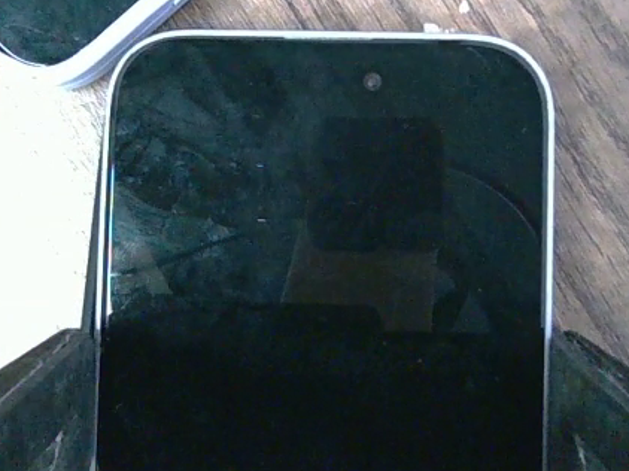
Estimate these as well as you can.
Within 0.84 cm, is the end effector aimed at the phone at [319, 248]? True or false? It may not be in the frame, in which case answer "not visible".
false
